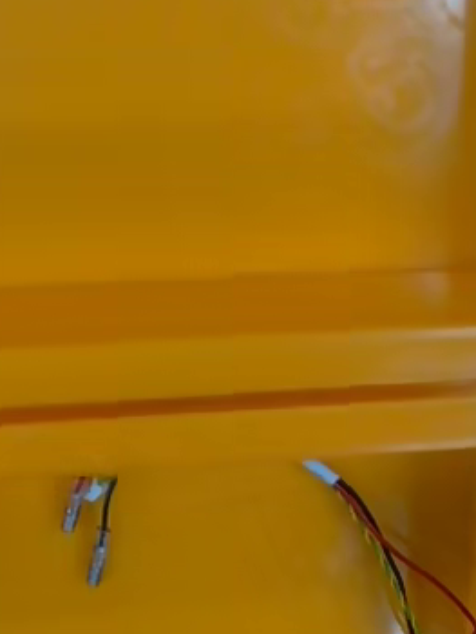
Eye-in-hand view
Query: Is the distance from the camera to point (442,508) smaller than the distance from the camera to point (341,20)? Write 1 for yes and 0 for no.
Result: 0
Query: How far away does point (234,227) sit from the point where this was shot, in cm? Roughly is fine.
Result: 24
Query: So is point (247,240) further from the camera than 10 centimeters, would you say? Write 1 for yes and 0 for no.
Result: 1
